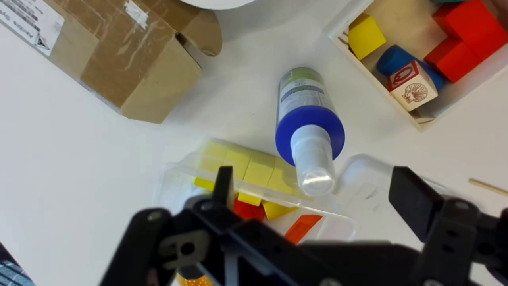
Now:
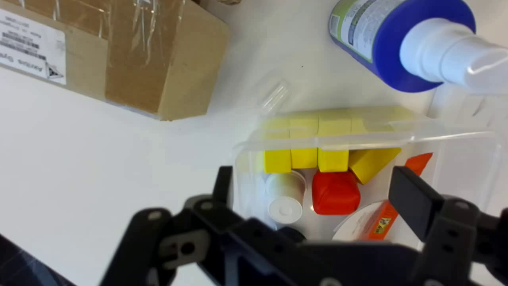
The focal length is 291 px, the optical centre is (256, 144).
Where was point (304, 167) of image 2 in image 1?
hidden
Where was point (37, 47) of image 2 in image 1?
[36, 19]
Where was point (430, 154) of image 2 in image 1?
[320, 216]
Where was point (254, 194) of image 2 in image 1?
[179, 197]
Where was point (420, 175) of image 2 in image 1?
[309, 230]
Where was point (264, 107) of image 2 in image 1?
[212, 132]
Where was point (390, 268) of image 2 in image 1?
on the gripper
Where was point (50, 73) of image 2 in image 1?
[39, 42]
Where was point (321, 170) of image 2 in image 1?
[239, 198]
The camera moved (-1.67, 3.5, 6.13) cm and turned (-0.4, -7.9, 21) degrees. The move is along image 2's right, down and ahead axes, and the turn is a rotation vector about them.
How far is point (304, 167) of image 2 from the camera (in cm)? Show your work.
In image 1: hidden, so can't triangulate
Depth by eye ~ 33.8 cm
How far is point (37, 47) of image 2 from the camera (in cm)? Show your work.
In image 1: (36, 19)
Lens distortion: small
Corrected for the turn = (36, 19) rotated by (0.4, 7.9, -21) degrees = (66, 101)
Shift in y = 101 - 47 = 54 px
Pixels from centre = 101 - 144 = -43 px
Depth = (focal length * move down - pixels from centre * move ahead) / shift = (291 * 3.5 - (-43) * 6.13) / 54 = (1018.5 - (-263.59)) / 54 = 1282.09 / 54 = 23.7 cm
